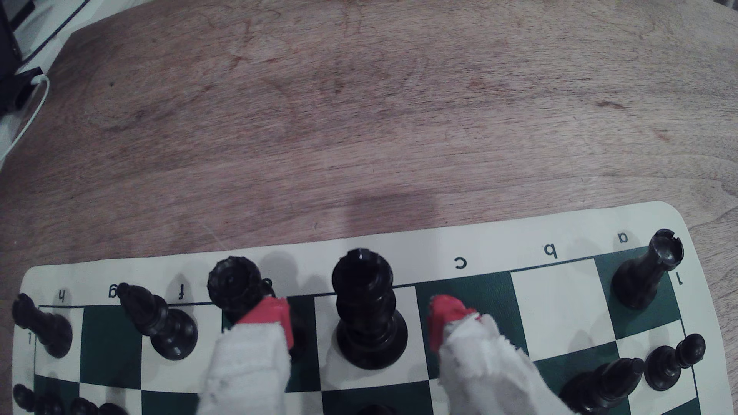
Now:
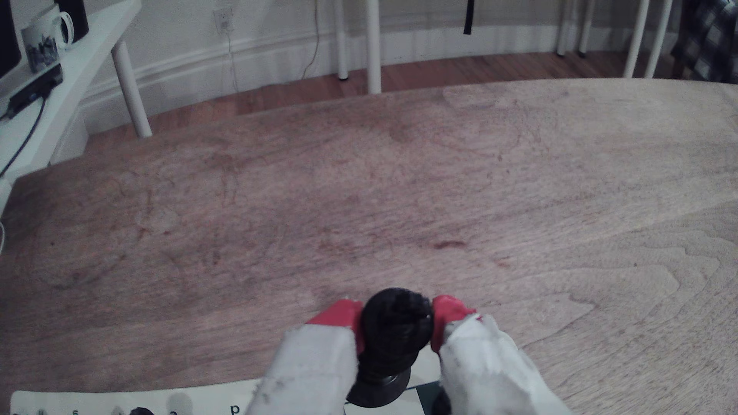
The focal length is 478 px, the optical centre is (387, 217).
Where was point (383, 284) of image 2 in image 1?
[547, 132]
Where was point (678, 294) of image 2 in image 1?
out of view
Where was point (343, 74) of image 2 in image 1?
out of view
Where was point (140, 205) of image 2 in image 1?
[235, 35]
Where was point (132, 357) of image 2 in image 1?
[211, 205]
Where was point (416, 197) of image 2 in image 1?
[569, 53]
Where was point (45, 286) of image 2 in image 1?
[94, 131]
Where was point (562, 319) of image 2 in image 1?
[718, 206]
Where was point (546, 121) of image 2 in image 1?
[674, 18]
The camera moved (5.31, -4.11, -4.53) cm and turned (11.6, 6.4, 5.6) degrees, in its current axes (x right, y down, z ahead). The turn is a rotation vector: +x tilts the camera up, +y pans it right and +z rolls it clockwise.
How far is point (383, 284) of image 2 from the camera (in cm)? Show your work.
Same point in image 1: (547, 132)
Lens distortion: too large to triangulate
Estimated depth ≈ 27.4 cm
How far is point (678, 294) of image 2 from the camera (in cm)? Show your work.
Same point in image 1: out of view, so can't triangulate
Estimated depth ≈ 26.4 cm
